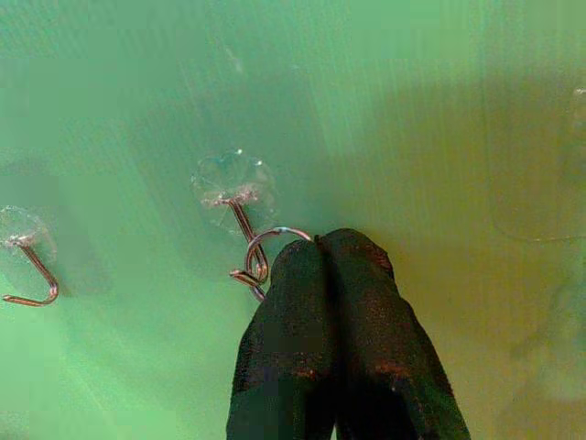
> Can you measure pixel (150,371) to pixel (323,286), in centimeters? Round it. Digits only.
11
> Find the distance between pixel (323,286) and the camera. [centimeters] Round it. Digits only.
7
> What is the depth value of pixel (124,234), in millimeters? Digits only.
115
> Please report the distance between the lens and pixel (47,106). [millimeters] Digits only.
98
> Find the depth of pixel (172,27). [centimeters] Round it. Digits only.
8
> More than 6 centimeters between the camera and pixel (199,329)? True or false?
True
